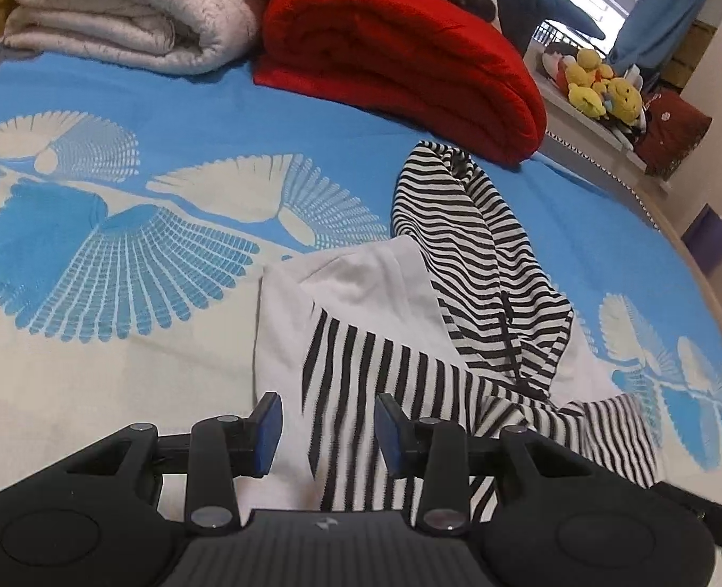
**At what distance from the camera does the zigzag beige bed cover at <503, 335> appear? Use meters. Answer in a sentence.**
I can't spot any zigzag beige bed cover.

**Find a rolled cream quilt and give the pixel.**
<128, 10>

**Distance of the blue-and-cream fan-print bed cover at <91, 281> from the lens? Use meters. Tell me briefly.**
Maybe 0.264 metres.

**Locate a folded red blanket with one point.**
<404, 52>

